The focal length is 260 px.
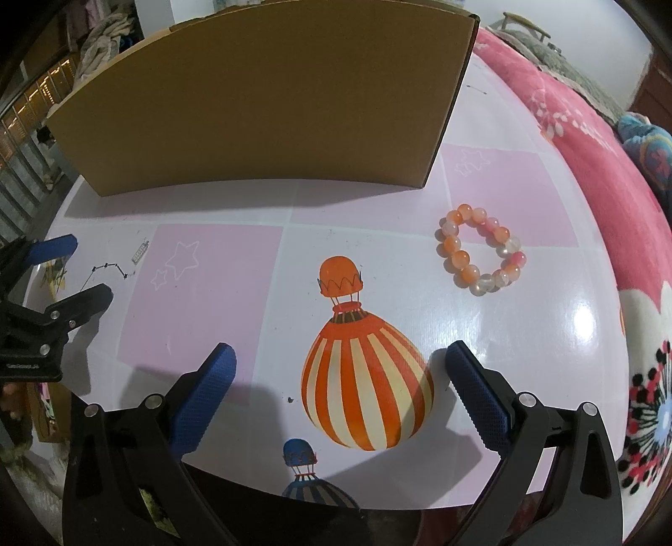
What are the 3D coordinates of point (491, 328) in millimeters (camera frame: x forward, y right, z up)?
(115, 76, -27)

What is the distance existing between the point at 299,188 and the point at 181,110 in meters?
0.088

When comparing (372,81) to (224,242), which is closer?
(372,81)

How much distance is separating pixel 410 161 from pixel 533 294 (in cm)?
10.4

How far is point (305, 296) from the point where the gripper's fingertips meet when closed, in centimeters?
3.3

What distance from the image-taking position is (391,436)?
0.318 ft

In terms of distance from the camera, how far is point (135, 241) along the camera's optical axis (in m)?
0.138

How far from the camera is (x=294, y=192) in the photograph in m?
0.150

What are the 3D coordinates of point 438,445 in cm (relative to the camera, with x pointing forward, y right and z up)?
(9.4, 4.3, -7.7)

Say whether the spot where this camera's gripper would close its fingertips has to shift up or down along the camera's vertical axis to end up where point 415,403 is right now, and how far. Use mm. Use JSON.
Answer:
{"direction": "down", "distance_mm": 20}

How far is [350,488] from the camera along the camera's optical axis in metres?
0.087

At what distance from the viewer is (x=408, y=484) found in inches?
3.40

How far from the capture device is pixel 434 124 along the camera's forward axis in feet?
0.349

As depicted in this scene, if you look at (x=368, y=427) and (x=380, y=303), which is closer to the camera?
(x=368, y=427)

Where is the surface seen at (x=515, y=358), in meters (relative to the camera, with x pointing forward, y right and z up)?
(0.107, 0.089, -0.043)

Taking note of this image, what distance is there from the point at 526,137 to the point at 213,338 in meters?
0.298

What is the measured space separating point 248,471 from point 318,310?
3.43 inches

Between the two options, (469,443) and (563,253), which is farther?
(563,253)

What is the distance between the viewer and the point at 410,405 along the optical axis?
0.102m

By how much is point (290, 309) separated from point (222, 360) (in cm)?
4.1

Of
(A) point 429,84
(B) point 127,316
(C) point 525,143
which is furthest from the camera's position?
(C) point 525,143

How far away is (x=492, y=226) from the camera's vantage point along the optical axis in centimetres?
13.4

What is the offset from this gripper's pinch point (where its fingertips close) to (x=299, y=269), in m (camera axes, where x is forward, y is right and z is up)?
(0.001, -0.024, 0.040)

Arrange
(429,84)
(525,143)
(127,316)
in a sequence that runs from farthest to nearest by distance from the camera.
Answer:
(525,143) > (127,316) > (429,84)

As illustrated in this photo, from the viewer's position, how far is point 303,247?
135mm

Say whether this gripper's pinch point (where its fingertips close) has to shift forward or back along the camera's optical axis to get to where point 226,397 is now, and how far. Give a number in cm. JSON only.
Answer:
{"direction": "back", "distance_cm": 2.7}

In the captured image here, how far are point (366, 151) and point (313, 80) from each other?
0.166ft
